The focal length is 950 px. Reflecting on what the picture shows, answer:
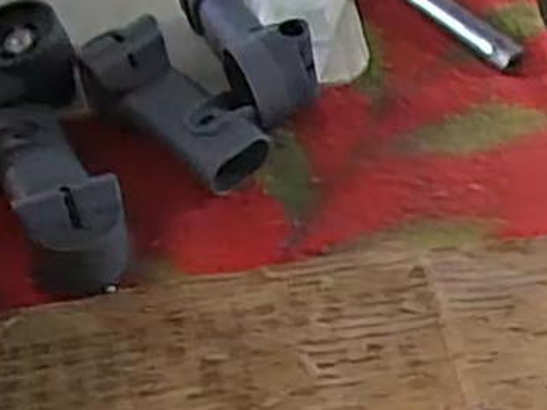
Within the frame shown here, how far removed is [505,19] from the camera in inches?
30.83

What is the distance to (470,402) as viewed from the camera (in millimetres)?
522

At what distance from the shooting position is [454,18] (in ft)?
2.52

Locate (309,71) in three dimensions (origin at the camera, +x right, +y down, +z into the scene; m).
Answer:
(0.026, -0.093, 0.670)

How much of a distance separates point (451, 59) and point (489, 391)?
31.1cm

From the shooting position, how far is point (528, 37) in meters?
0.77

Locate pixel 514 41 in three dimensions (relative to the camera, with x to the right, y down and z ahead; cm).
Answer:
(18.9, -12.8, 74.4)

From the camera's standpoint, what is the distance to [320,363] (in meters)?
0.55

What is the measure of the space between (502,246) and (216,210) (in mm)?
188

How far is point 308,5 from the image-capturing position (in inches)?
31.07

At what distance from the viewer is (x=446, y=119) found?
702mm

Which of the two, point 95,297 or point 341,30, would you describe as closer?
point 95,297

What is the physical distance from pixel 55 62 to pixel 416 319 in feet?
1.09

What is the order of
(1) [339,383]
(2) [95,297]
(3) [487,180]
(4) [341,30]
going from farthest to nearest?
1. (4) [341,30]
2. (3) [487,180]
3. (2) [95,297]
4. (1) [339,383]

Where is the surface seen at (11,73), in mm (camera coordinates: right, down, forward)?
(-189, -95, 693)

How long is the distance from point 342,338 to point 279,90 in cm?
20.7

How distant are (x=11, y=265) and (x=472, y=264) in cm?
30.9

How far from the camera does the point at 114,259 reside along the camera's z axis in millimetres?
592

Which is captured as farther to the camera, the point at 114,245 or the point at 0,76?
the point at 0,76

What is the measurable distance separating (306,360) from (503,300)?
12.8 cm

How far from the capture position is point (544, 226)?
2.036 ft

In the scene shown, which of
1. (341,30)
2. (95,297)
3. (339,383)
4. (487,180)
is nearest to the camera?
(339,383)
